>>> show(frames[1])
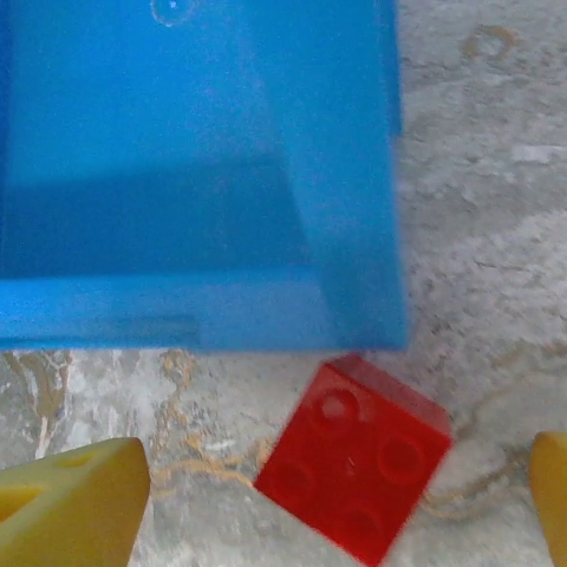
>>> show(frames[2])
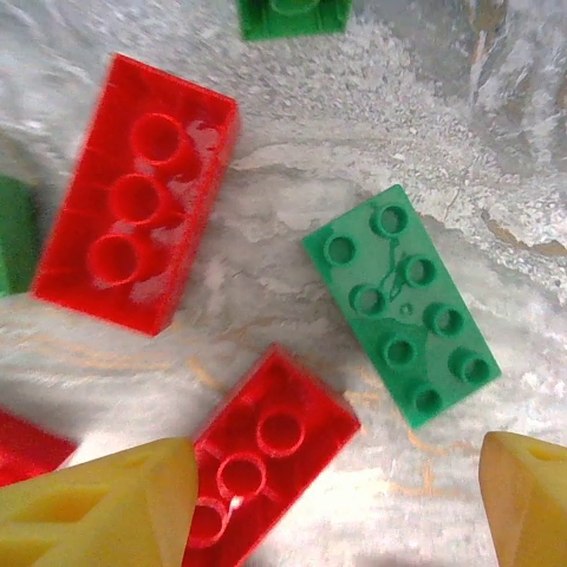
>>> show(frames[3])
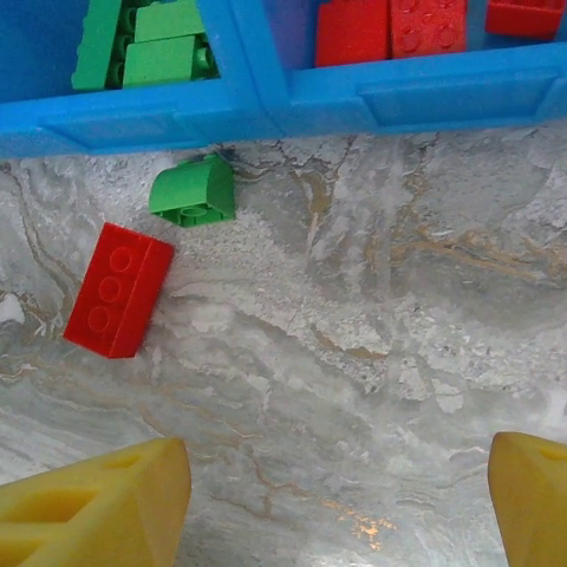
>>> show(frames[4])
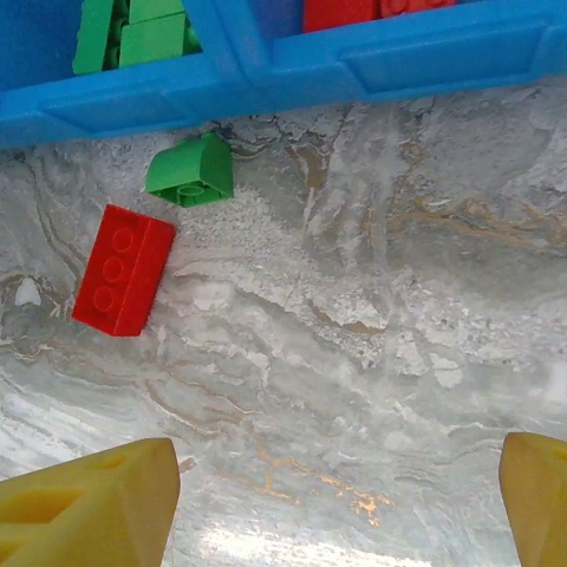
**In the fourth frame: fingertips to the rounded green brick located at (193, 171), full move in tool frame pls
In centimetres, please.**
left 6.7; up 2.7; forward 15.1

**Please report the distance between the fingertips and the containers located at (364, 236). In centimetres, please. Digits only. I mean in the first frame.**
5.4

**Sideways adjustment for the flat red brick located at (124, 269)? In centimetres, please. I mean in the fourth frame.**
left 10.9

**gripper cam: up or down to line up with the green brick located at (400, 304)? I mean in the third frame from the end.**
up

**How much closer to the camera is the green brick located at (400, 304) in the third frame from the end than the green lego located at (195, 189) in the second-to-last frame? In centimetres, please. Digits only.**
9.0

